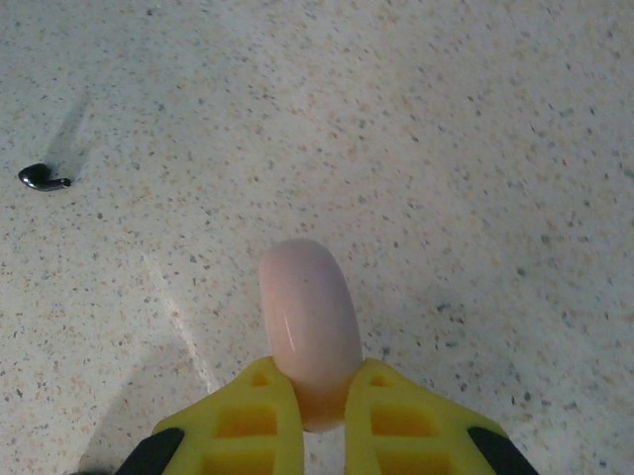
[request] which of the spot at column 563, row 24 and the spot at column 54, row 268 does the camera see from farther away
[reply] The spot at column 54, row 268
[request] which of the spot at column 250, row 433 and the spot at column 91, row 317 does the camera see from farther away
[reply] The spot at column 91, row 317
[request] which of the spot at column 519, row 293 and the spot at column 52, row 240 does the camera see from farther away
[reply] The spot at column 52, row 240
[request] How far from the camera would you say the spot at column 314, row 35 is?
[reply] 21.5 centimetres
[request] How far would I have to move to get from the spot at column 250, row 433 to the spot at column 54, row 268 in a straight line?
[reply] 21.6 centimetres
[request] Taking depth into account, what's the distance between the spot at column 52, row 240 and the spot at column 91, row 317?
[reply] 5.8 centimetres
